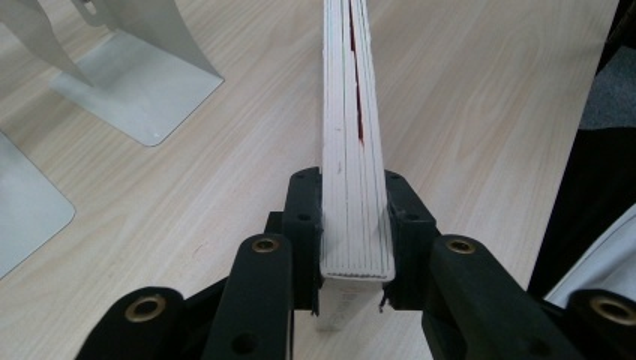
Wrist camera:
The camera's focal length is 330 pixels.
**Please report the distance between the lens and the spot at <281, 144>.**
roughly 24.5cm

**Please report the distance between the lens and the thick white board book at <353, 150>.**
roughly 10.8cm

**Please report the distance between the lens and the spot at <498, 171>.**
roughly 23.0cm

**Please report the distance between the lens and the spot at <372, 197>.**
roughly 9.5cm

**Please report the distance between the lens and the spot at <29, 137>.**
roughly 25.4cm

**Please report the distance between the lens and the spot at <65, 216>.**
roughly 21.9cm

**So how far away from us is the spot at <155, 108> in this picture?**
roughly 26.4cm

**Depth reading at the spot at <165, 126>?**
roughly 25.5cm

